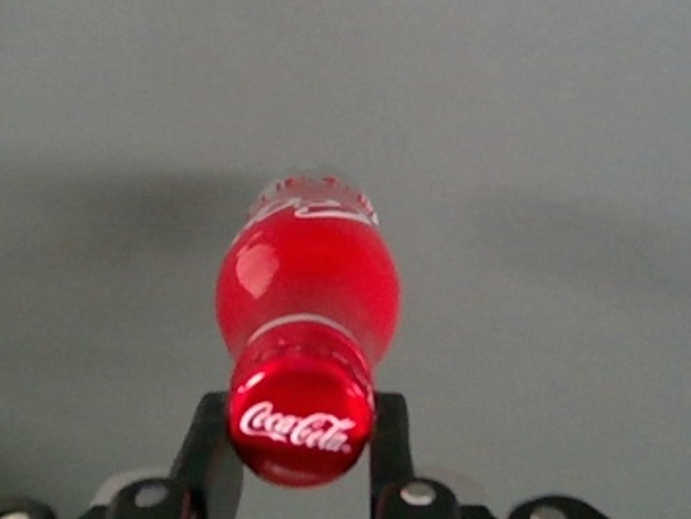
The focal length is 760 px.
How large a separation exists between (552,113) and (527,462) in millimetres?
264

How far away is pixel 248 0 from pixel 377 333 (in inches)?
12.54

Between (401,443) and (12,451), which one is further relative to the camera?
(12,451)

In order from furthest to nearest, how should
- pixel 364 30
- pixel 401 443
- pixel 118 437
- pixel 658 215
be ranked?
pixel 118 437
pixel 658 215
pixel 364 30
pixel 401 443

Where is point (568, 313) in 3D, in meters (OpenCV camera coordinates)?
(0.157, 0.037, 0.540)

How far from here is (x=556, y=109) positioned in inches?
19.23

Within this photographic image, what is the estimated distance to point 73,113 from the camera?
1.559 ft

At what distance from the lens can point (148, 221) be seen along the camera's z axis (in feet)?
1.651

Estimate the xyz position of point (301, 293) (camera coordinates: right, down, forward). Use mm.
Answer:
(-11, 8, 190)

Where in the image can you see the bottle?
(303, 303)

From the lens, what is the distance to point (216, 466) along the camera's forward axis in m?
0.134

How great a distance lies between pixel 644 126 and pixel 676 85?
3.3 cm

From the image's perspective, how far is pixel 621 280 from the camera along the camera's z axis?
53.3 centimetres

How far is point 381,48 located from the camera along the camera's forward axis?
470 millimetres

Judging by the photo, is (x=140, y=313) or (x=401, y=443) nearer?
(x=401, y=443)

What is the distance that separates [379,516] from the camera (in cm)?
10.8

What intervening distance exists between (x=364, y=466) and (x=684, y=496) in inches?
9.84

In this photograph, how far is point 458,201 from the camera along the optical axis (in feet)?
1.666
